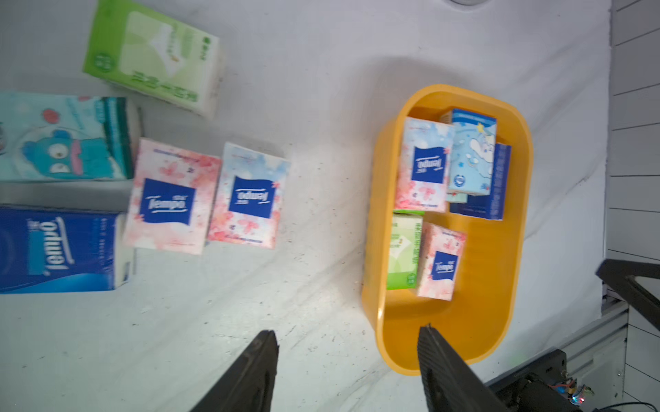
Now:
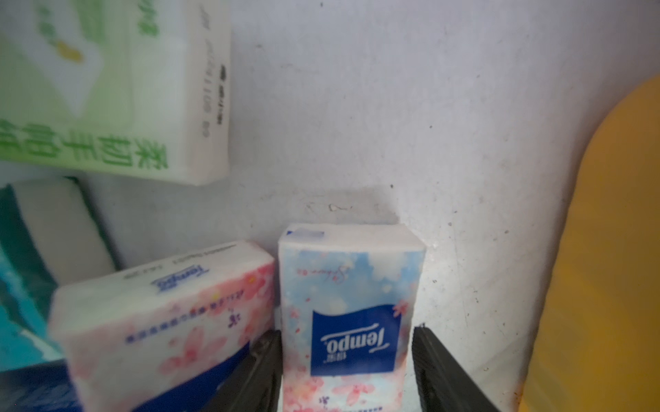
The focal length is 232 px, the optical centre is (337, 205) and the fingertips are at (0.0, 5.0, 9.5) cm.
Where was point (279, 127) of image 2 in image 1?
[239, 106]
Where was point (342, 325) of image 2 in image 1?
[248, 185]
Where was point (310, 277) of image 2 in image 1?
[237, 158]
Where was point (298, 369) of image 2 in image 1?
[222, 205]
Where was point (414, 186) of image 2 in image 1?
[301, 147]
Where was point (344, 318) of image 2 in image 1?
[249, 182]
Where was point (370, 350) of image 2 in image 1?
[259, 202]
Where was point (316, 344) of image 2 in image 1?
[233, 193]
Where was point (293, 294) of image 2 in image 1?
[227, 165]
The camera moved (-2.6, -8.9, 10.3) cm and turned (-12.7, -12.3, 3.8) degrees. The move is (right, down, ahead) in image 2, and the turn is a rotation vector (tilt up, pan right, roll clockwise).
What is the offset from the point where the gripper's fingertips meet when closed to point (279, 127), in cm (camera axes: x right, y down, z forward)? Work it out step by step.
Same point in image 1: (239, 106)
Lens distortion: small, but non-square pixels can throw off triangulation
Estimated depth ~ 8.4 cm
Right of the camera = (x - centre x) * depth / focal length = (279 - 337) * 8.4 / 232 = -2.1 cm
Down from the camera = (y - centre y) * depth / focal length = (127 - 205) * 8.4 / 232 = -2.8 cm
From the fingertips = (right, down, depth) - fingertips = (-2.1, -2.8, 8.4) - (0.0, 5.0, 9.5) = (-2.1, -7.8, -1.1) cm
Between the fingers? no
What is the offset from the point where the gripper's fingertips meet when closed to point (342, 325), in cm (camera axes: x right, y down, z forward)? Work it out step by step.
Same point in image 1: (248, 185)
Lens distortion: small
Without the rotation = (248, 185) rotated by (12.7, 12.3, -3.8) degrees = (296, 138)
Shift in y = 138 - 325 = -187 px
Pixels from centre = 138 - 205 = -67 px
Depth = (focal length * move down - pixels from centre * move ahead) / shift = (232 * (-8.9) - (-67) * 10.3) / (-187) = (-2064.8 - (-690.1)) / (-187) = -1374.7 / (-187) = 7.4 cm
Right of the camera ~ 0.2 cm
Down from the camera ~ 3.6 cm
From the fingertips = (right, down, depth) - fingertips = (0.2, 3.6, 7.4) - (0.0, 5.0, 9.5) = (0.2, -1.4, -2.1) cm
Between the fingers? no
